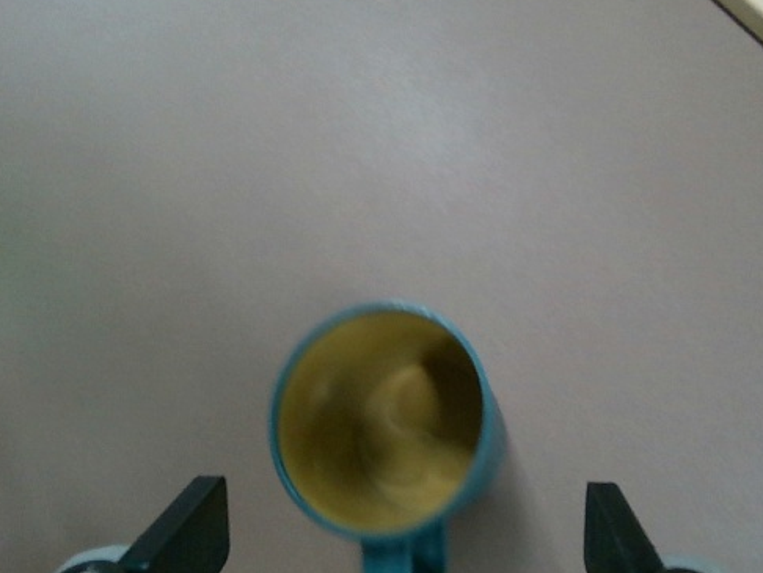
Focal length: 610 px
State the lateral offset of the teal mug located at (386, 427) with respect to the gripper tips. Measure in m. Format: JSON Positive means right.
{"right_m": -0.020}
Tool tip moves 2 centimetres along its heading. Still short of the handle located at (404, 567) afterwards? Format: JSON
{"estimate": true}
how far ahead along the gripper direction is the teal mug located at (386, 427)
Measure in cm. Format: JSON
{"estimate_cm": 14.1}
